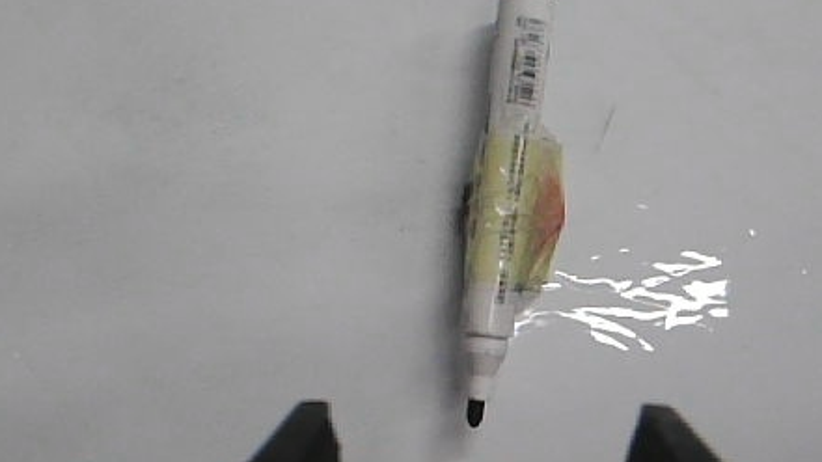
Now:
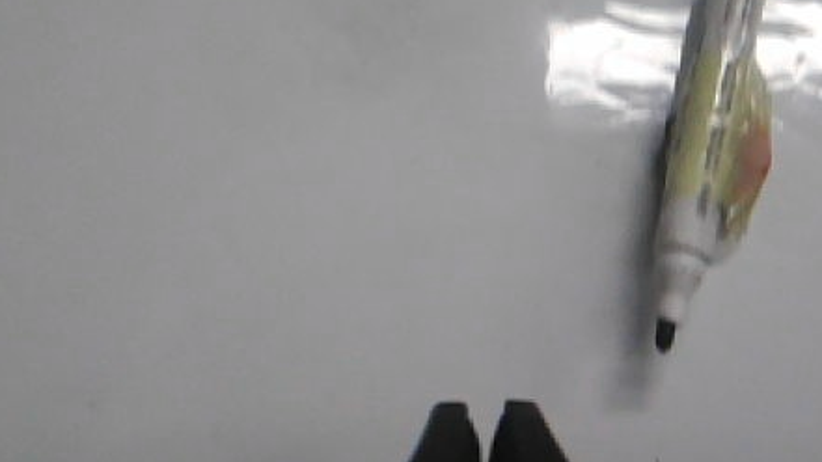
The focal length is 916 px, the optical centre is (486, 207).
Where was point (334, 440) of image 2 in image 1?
out of view
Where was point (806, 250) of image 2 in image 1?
[599, 290]
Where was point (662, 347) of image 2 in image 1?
[473, 423]
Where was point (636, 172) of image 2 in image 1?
[440, 233]
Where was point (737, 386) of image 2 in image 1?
[543, 424]
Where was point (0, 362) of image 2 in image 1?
out of view
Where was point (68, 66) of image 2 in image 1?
out of view
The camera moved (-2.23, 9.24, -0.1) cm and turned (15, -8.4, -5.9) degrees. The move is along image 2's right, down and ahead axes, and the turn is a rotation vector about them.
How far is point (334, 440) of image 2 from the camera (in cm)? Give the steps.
Same point in image 1: out of view, so can't triangulate
Depth by eye ≈ 25.0 cm
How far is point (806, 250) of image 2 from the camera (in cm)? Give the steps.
Same point in image 1: (599, 290)
Lens distortion: small
Corrected for the turn = (599, 290) rotated by (-15, 8.4, 5.9) degrees = (728, 570)
Parallax in y = 570 - 250 = 320 px
Pixels from centre = 570 - 207 = 363 px
Depth = (focal length × move down - pixels from centre × move ahead) / parallax = (916 × 9.24 - 363 × (-0.1)) / 320 = (8463.84 - (-36.3)) / 320 = 8500.14 / 320 = 26.6 cm
